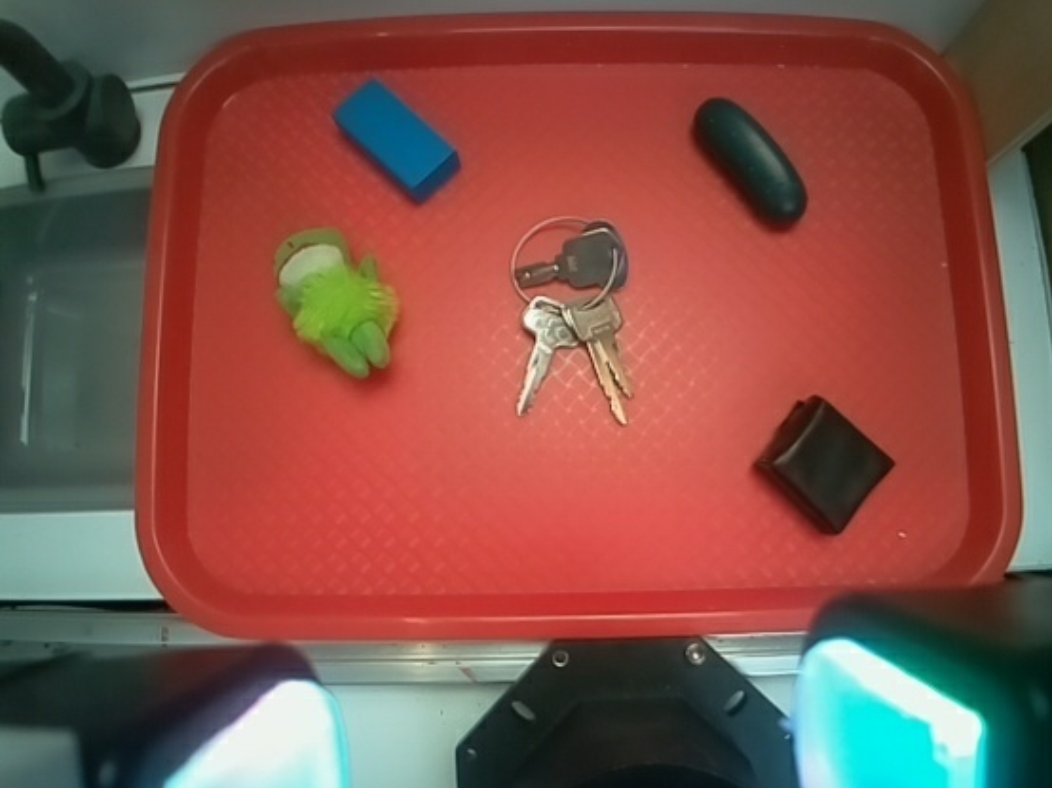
Relative to the camera, the pickle sits at a depth of 29.8 cm.
To grasp the pickle, the gripper must open about 2.7 cm.
At its longest, the pickle measures roughly 7.2 cm.
